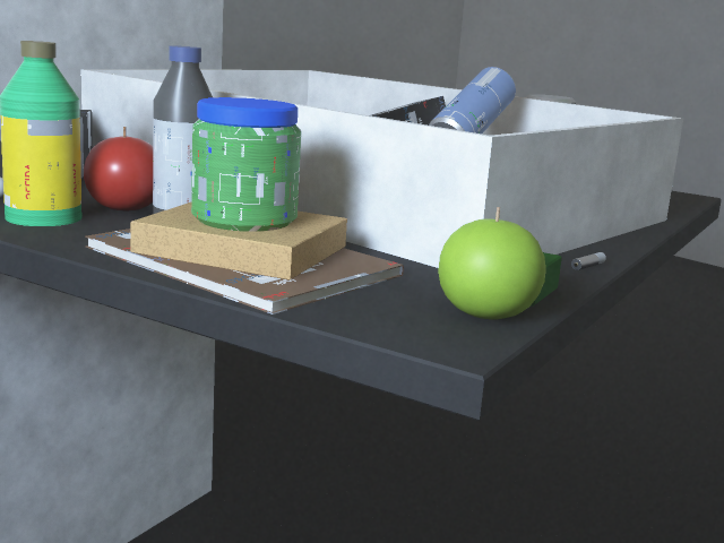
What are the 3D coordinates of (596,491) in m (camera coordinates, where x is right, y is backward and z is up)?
(0.529, -1.983, -0.496)

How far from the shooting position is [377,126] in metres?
0.788

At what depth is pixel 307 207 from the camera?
864 millimetres

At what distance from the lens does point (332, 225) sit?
73.9 centimetres

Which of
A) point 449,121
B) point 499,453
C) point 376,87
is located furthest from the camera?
point 499,453

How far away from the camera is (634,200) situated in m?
0.955

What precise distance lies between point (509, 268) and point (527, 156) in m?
0.188

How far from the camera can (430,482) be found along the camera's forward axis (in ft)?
6.465

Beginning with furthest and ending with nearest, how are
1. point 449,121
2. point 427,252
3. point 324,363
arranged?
point 449,121 > point 427,252 > point 324,363

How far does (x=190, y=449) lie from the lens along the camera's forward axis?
178.4 centimetres

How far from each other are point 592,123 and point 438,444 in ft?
4.070

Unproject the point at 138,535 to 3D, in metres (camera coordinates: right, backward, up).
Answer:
(-0.431, -1.698, -0.510)

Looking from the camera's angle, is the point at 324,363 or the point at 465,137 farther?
the point at 465,137

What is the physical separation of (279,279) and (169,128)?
23.9 centimetres

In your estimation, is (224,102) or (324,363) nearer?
(324,363)

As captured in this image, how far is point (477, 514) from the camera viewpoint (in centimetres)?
185.7

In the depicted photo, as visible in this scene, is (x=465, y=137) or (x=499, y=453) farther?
(x=499, y=453)

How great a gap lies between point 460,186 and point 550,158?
10.6 centimetres

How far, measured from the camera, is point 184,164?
83.2 cm

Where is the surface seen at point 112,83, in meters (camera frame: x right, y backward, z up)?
(-0.296, -1.043, 0.223)

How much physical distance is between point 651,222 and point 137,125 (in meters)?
0.603

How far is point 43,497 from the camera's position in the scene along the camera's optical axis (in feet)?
4.810

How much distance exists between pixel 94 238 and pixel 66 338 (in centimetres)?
74.8
